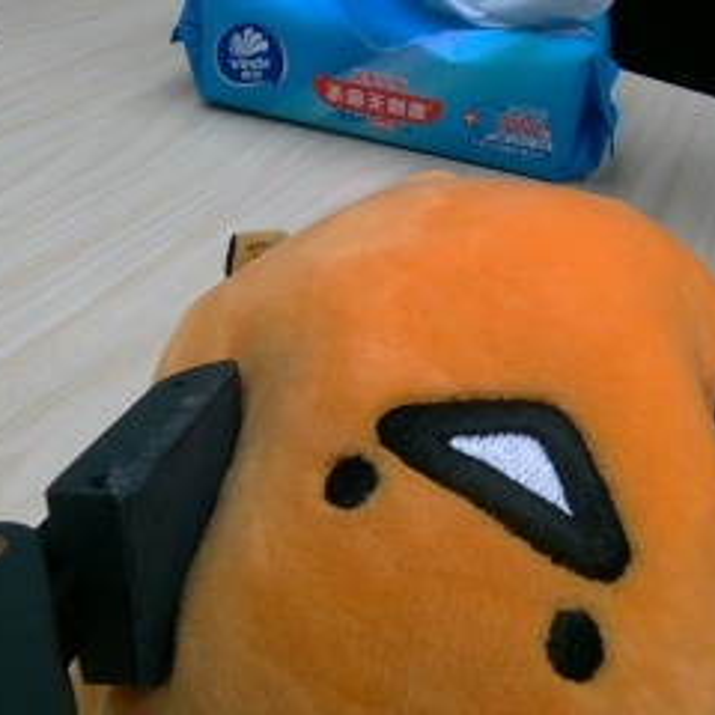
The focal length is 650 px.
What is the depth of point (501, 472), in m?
0.075
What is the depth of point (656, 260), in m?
0.092
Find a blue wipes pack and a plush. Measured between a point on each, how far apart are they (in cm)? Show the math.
Blue wipes pack: at (379, 70), depth ≈ 28.7 cm
Plush: at (484, 552), depth ≈ 7.1 cm
Offset in the image plane ≈ 15.1 cm
Depth offset = 28.7 - 7.1 = 21.6 cm
Straight-line distance = sqrt(offset in the image plane^2 + depth offset^2) = sqrt(15.1^2 + 21.6^2) = 26.4 cm
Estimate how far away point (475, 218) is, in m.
0.090
